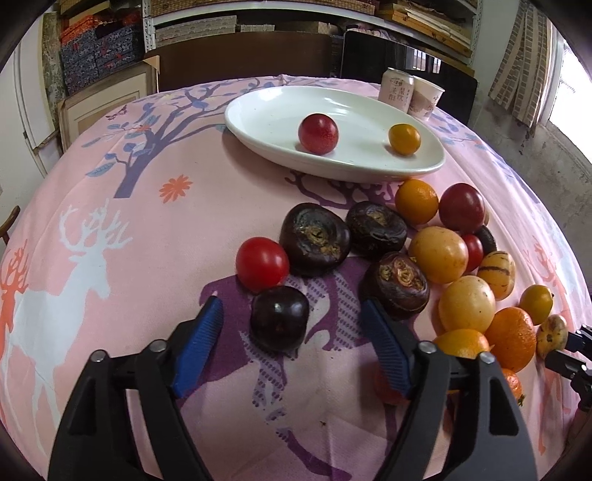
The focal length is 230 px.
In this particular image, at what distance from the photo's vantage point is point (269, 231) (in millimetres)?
155

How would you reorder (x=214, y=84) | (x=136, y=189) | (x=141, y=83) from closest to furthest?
1. (x=136, y=189)
2. (x=214, y=84)
3. (x=141, y=83)

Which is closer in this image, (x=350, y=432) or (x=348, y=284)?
(x=350, y=432)

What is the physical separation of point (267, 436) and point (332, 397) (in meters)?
0.038

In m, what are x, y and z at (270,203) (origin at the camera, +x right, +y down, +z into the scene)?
(-0.017, -0.031, 0.172)

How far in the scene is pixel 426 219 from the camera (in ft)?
0.499

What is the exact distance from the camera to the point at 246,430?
81mm

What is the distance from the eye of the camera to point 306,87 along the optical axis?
297 mm

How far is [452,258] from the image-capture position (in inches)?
4.75

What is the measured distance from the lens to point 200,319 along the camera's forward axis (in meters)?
0.090

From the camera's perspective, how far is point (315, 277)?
0.449 ft

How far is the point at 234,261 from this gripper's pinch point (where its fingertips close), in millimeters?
44

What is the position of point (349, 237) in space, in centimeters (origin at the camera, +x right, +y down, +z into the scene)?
(3.4, -0.4, 13.4)

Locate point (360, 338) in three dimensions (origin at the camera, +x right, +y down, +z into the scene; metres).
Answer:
(0.038, 0.052, 0.114)

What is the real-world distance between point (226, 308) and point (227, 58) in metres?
1.115

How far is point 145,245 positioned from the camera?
0.462 ft

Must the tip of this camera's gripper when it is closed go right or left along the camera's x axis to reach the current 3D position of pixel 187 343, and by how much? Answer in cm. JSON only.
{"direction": "left", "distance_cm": 4.0}

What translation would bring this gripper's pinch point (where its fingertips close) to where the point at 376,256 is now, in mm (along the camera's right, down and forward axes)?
(54, -27, 9)

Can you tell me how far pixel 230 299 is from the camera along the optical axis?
0.123 meters

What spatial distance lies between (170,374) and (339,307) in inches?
3.74

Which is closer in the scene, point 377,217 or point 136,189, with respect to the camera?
point 377,217

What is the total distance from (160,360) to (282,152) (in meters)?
0.146

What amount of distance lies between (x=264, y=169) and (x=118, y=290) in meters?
0.156

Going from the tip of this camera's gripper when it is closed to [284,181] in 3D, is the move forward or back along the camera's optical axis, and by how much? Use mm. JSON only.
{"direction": "forward", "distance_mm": 59}

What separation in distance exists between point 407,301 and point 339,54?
3.877 ft

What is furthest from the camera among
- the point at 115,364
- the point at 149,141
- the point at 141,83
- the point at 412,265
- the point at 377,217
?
the point at 141,83

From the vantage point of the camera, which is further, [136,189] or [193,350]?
[136,189]
